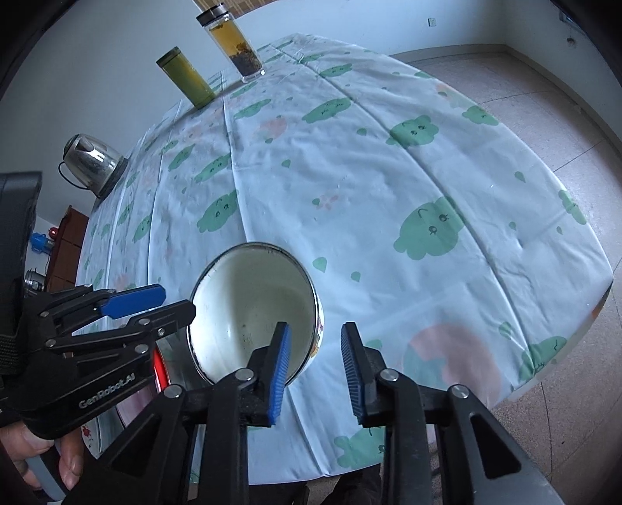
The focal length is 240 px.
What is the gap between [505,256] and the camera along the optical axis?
14.2 centimetres

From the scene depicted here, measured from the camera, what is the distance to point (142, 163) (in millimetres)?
456

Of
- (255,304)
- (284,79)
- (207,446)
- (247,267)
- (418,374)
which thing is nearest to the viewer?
(207,446)

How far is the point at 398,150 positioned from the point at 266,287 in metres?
0.181

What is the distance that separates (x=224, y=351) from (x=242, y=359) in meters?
0.018

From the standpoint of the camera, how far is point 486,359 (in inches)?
4.97

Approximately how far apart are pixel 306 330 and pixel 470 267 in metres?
0.132

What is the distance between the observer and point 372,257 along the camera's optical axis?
0.181 meters

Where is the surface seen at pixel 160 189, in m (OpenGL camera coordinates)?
(-0.274, 0.140, -0.348)

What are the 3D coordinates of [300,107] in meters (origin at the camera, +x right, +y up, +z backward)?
(-0.018, 0.228, -0.284)

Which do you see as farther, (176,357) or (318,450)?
(176,357)

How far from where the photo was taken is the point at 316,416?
15.4 cm

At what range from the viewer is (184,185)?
315 mm

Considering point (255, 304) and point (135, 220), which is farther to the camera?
point (135, 220)

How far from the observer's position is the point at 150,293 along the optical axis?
6.12 inches

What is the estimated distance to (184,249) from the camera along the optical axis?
0.262m

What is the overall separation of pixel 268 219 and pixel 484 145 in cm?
23.9

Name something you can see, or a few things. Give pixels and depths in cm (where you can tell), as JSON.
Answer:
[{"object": "green cylinder", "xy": [186, 77]}, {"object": "steel kettle", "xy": [91, 163]}, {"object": "tablecloth", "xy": [388, 186], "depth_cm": 19.6}, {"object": "clear tea bottle", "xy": [233, 39]}]
